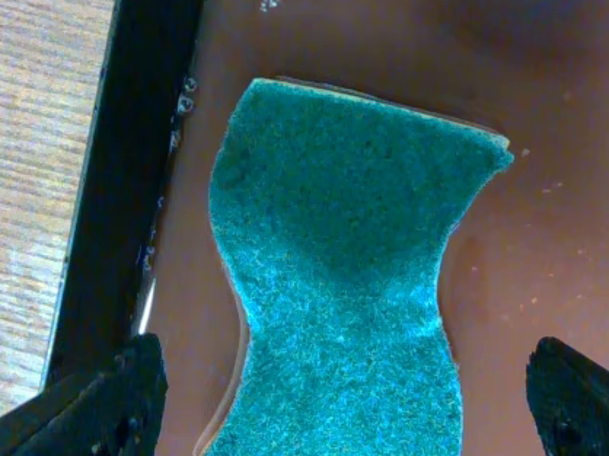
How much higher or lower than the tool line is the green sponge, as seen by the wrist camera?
Up: 2.3 centimetres
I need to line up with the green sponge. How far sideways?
Right: 0.1 centimetres
